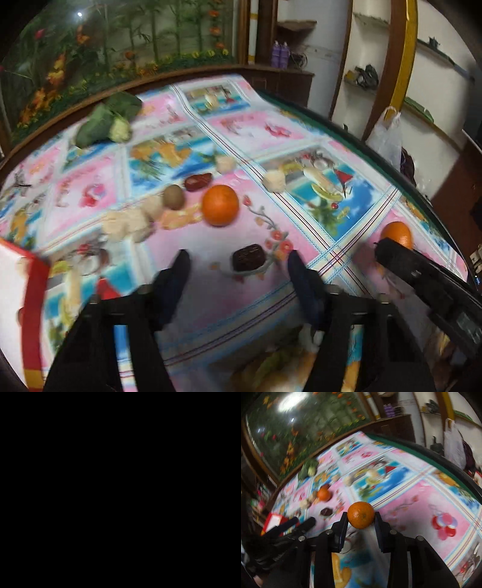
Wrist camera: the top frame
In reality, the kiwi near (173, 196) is 2.1 cm wide.
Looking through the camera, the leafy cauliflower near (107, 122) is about 21.6 cm away.
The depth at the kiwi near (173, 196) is 15.0 cm.
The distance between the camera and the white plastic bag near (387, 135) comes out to 61.8 cm.
